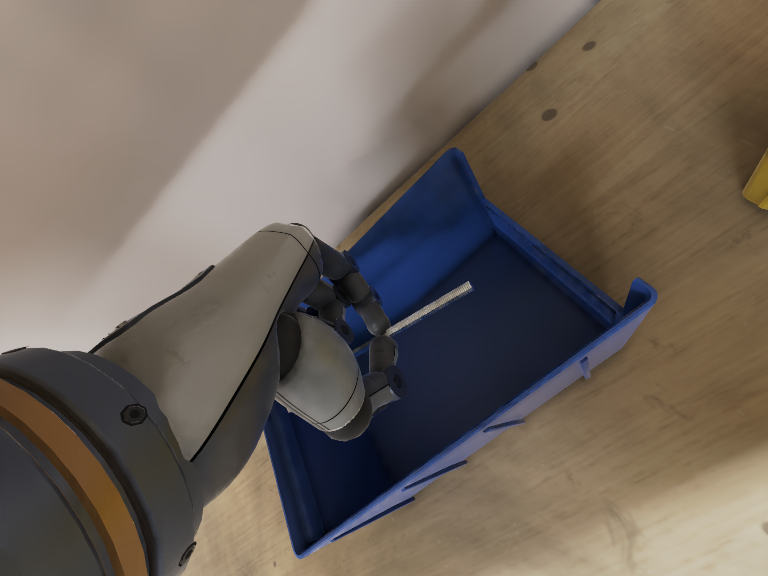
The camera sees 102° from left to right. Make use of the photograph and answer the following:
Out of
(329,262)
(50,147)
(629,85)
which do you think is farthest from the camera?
(629,85)

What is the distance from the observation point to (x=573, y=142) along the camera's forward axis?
0.30 metres

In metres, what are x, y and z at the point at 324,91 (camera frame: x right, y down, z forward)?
(-0.056, -0.184, 0.291)

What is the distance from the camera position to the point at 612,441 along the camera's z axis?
8.49 inches

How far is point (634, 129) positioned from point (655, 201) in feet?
0.24

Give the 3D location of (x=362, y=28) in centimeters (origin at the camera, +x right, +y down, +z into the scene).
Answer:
(-1.8, -22.3, 26.7)

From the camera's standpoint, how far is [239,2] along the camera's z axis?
0.739 ft

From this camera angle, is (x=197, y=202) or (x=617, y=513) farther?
(x=197, y=202)

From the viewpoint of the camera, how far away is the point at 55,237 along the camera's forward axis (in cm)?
28.9

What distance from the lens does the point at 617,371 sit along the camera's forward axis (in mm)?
226

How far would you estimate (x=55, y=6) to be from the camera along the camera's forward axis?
0.636ft

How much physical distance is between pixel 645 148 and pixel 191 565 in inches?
26.63

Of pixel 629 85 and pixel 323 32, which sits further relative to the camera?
pixel 629 85

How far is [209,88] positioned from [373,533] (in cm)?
41.2

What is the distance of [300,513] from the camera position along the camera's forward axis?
198 mm

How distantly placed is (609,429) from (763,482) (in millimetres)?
71

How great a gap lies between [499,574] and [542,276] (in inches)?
9.04

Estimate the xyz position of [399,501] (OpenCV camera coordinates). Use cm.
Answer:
(1.2, 16.4, 23.9)

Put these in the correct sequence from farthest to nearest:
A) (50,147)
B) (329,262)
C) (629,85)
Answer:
(629,85) > (50,147) > (329,262)

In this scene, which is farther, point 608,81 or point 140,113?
point 608,81

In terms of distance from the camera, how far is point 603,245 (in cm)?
25.6

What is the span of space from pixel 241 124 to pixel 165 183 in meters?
0.09

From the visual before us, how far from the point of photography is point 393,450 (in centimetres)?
29.5
